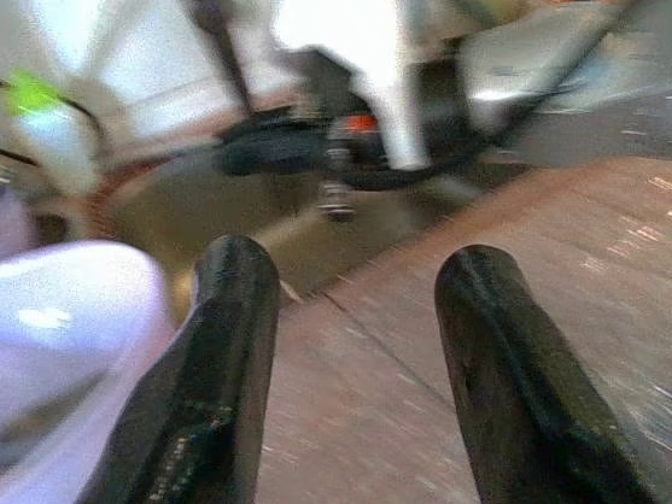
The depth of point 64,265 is 22.0 centimetres.
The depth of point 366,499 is 16.7 centimetres.
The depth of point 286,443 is 19.2 centimetres.
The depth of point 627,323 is 20.6 centimetres.
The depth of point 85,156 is 44.1 centimetres.
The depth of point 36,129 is 41.5 centimetres.
